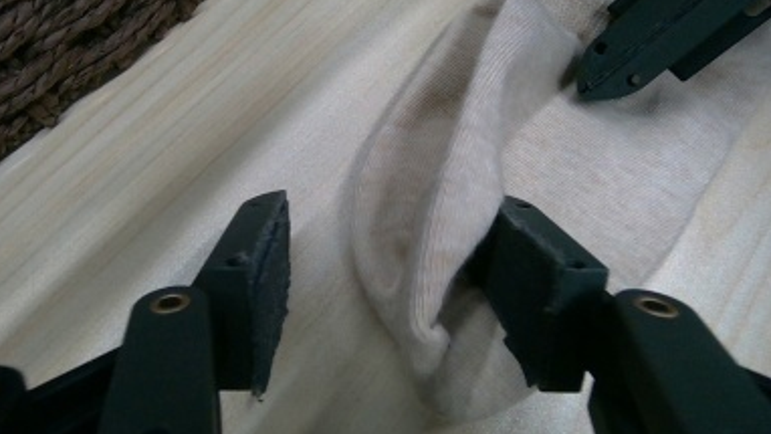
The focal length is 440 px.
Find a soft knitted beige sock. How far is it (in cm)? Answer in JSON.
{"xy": [489, 134], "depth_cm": 8.8}
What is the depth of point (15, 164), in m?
0.12
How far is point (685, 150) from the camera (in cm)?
10.3
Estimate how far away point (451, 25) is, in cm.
13.3
